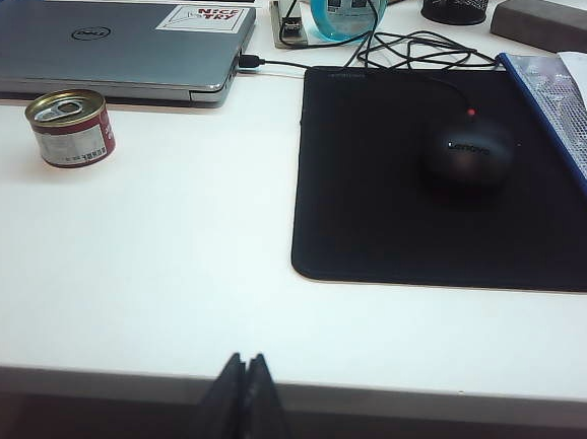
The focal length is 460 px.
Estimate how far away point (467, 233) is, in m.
0.287
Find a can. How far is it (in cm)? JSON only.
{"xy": [68, 120], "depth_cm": 32.6}
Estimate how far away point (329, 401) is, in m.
0.218
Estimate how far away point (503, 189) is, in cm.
32.1
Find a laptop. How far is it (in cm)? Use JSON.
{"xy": [136, 51], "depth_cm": 46.2}
